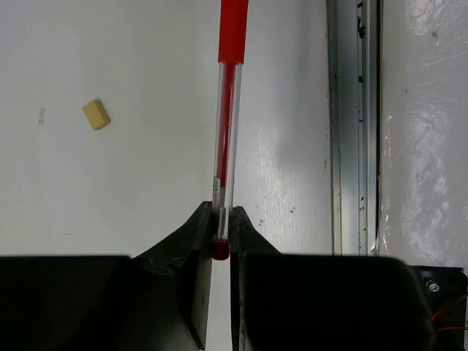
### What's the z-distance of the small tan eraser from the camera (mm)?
367 mm

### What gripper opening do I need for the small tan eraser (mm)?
25 mm

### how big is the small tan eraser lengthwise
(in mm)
36 mm

